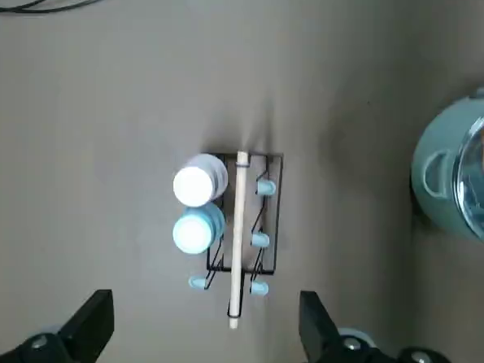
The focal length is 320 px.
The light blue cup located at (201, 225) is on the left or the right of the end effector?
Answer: left
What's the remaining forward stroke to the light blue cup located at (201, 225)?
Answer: 0.278 m
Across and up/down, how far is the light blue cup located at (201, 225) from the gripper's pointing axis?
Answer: left by 0.029 m, then down by 0.030 m
